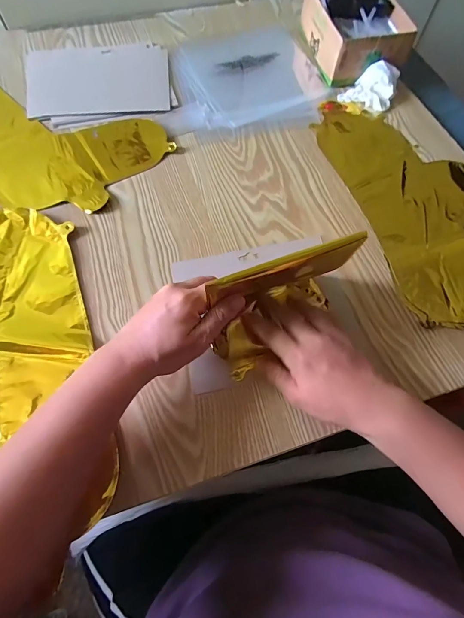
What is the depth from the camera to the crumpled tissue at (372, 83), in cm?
54.5
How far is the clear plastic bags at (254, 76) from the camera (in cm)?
57.9
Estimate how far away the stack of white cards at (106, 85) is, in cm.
55.8
